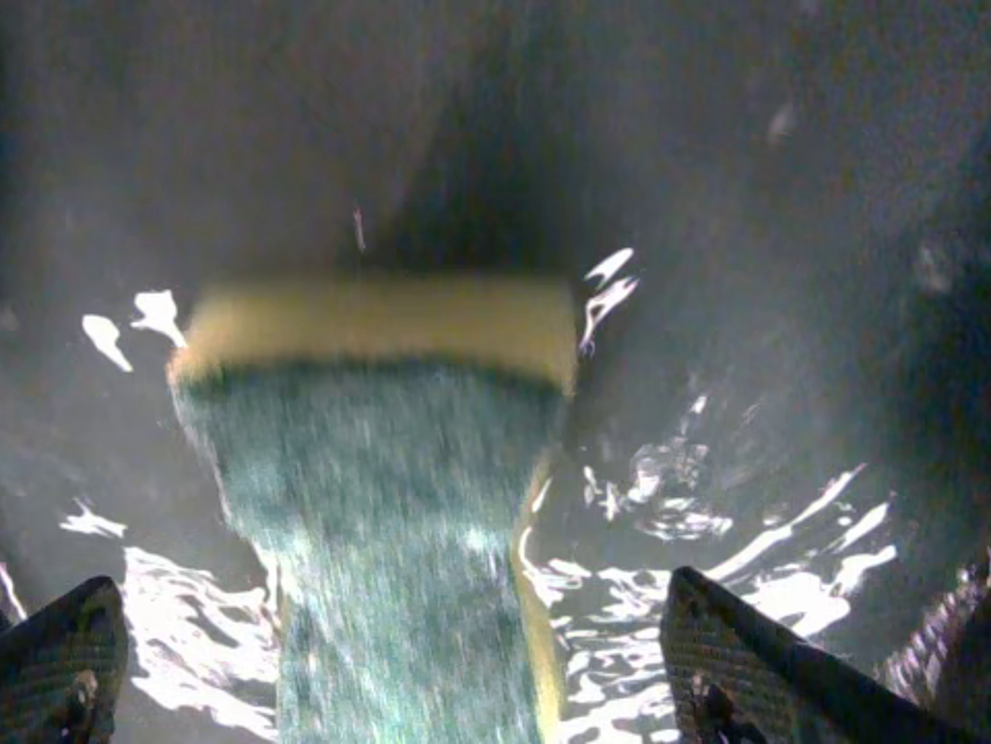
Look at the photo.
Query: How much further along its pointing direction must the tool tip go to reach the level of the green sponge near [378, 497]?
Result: Roughly 9 millimetres
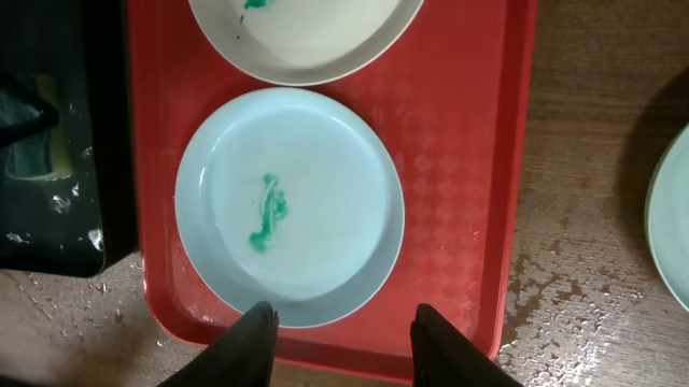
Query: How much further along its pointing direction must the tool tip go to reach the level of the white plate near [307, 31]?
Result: Roughly 221 millimetres
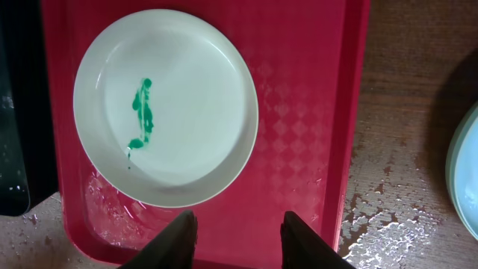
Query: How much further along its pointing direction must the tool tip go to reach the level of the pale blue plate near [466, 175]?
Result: Roughly 105 millimetres
